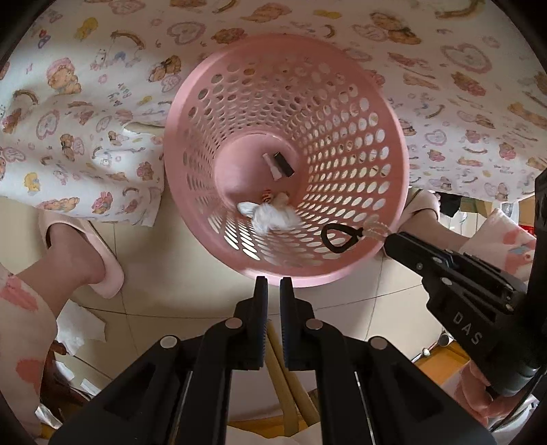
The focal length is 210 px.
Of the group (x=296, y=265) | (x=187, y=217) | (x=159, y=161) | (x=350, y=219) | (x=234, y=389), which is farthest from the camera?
(x=234, y=389)

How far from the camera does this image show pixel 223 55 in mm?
129

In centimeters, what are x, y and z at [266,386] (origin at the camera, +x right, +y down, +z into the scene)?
(-1.6, 40.1, 42.5)

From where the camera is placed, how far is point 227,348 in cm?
6.5

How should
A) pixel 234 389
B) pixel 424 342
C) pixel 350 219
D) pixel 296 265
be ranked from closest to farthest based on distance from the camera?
pixel 296 265 < pixel 350 219 < pixel 234 389 < pixel 424 342

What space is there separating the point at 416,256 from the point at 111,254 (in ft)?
1.41

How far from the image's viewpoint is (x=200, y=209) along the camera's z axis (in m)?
0.16

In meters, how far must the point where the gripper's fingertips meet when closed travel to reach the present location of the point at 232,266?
0.04

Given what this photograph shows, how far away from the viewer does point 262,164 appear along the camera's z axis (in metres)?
0.36

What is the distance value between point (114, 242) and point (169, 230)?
116mm

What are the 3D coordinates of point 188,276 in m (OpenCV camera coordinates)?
(-0.152, 0.086, 0.353)

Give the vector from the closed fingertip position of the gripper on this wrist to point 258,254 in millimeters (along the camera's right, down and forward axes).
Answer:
(-12, -11, 60)

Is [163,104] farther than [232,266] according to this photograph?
Yes

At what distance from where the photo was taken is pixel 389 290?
1.618 ft

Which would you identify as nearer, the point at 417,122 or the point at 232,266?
the point at 232,266

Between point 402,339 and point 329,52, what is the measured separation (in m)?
0.80

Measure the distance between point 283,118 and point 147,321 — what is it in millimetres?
451

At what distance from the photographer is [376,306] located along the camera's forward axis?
48.6 cm

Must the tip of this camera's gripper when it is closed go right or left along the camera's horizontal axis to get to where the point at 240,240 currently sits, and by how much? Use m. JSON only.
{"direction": "left", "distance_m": 0.032}

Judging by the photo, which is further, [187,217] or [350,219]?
[350,219]

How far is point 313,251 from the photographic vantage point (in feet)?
0.74

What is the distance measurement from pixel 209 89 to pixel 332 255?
0.663 ft

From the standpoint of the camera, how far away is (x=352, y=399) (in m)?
0.04

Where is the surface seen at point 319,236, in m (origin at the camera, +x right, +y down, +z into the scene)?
(0.058, 0.010, 0.253)

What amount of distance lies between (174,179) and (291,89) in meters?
0.20

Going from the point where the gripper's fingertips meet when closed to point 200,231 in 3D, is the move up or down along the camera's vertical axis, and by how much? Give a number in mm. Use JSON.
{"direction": "up", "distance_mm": 32}

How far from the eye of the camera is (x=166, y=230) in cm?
33.5
